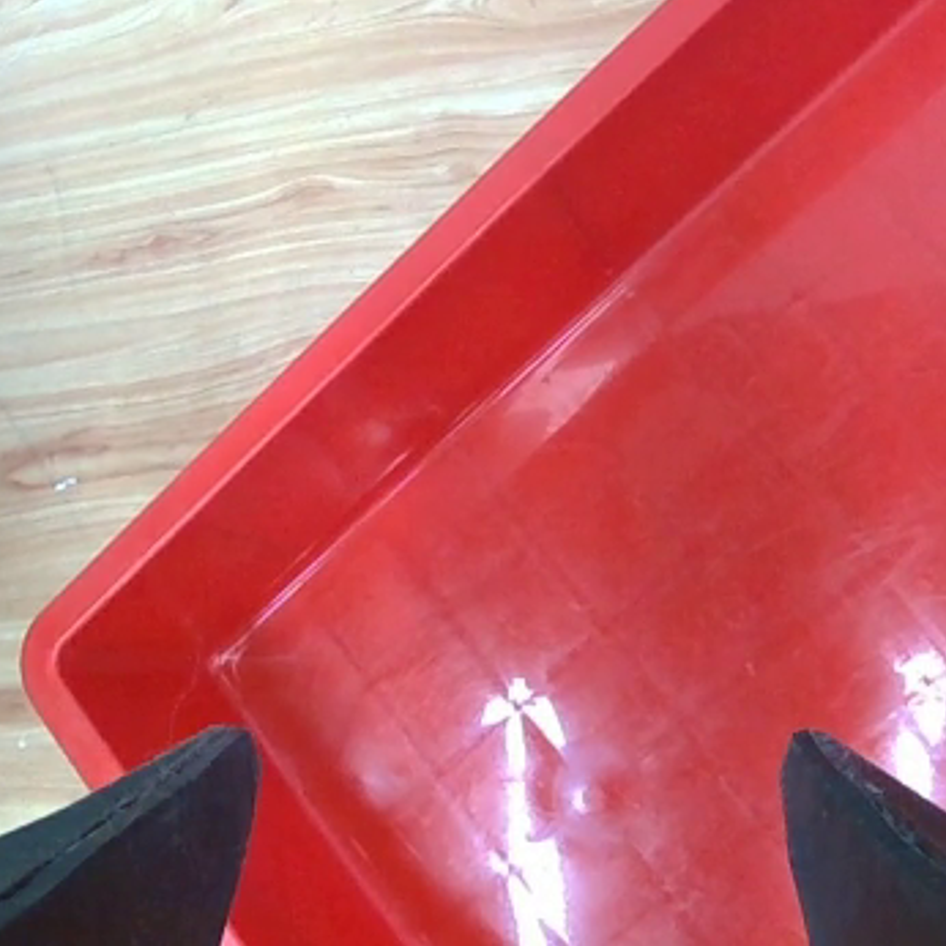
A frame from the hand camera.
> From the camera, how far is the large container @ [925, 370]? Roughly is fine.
The depth is 33 cm.
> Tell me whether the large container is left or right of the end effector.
Right!
